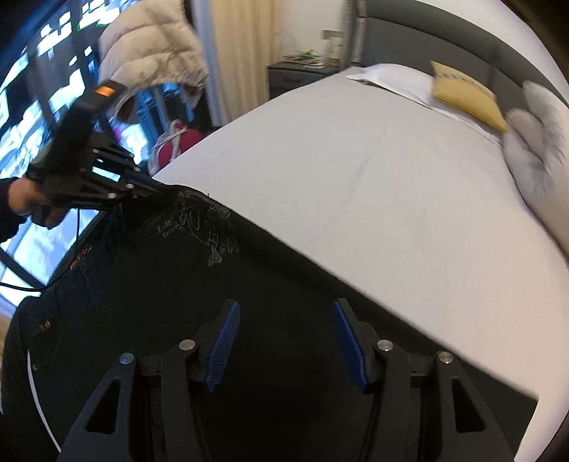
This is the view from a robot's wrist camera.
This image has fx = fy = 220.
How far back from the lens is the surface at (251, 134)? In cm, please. About 40.1 cm
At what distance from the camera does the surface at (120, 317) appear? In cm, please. About 18.1 cm
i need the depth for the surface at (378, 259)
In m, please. About 0.236 m
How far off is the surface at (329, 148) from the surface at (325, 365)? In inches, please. About 14.0 in
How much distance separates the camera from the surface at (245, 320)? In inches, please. About 7.4 in
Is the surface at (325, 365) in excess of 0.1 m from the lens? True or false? True
